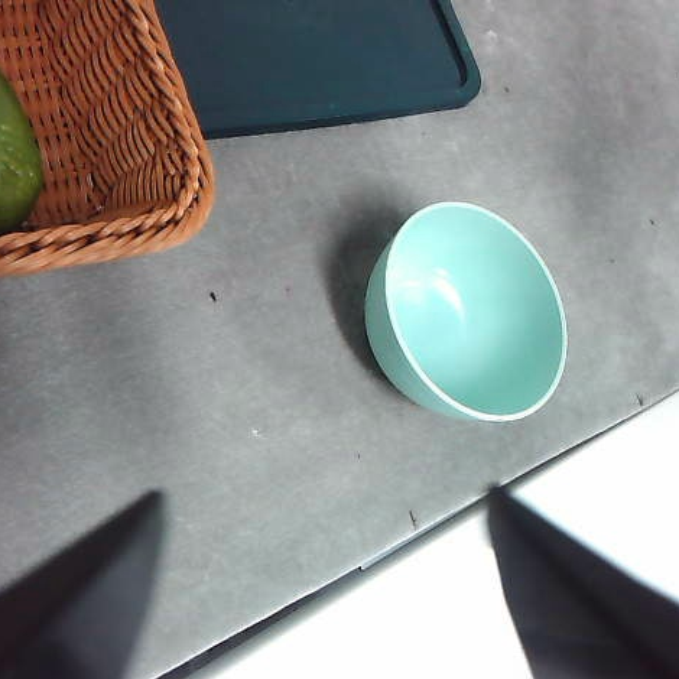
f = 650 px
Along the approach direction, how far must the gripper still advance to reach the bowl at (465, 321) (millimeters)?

Close to 276 mm.

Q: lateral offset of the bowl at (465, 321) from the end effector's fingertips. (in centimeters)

Should be 8.4 cm right.

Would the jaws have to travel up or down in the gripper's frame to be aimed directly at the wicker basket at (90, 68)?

Move the gripper up.

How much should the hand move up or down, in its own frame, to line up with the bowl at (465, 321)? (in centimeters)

It's 5.4 cm down.

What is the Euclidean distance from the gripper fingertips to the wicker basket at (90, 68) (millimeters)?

About 261 mm from the wicker basket at (90, 68).

